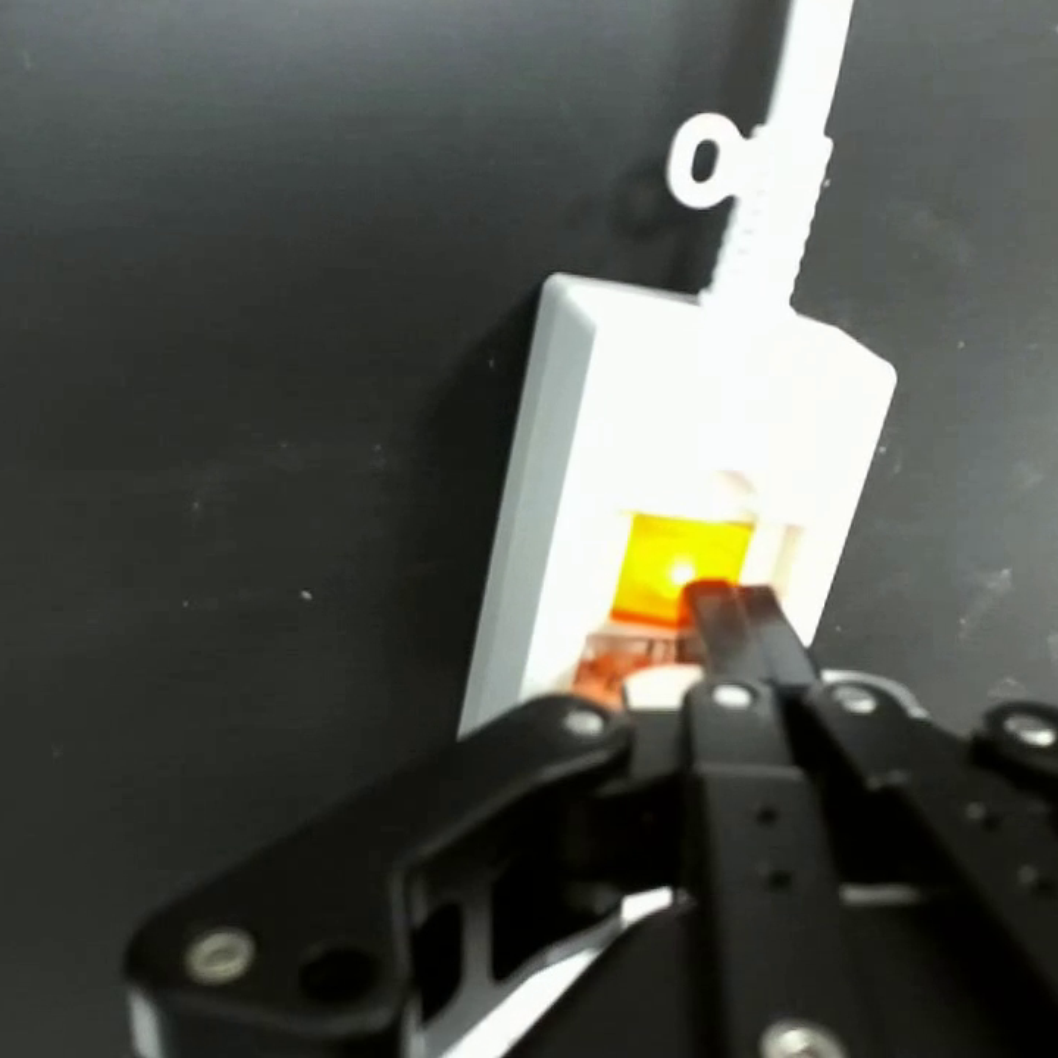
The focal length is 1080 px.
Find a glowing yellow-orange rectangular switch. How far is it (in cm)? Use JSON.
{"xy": [667, 556], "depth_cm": 17.6}
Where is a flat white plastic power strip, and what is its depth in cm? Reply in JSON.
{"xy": [709, 404], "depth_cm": 16.5}
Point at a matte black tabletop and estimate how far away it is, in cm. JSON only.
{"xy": [36, 441], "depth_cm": 18.1}
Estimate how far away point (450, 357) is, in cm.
19.0
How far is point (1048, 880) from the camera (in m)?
0.089
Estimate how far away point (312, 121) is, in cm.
17.0
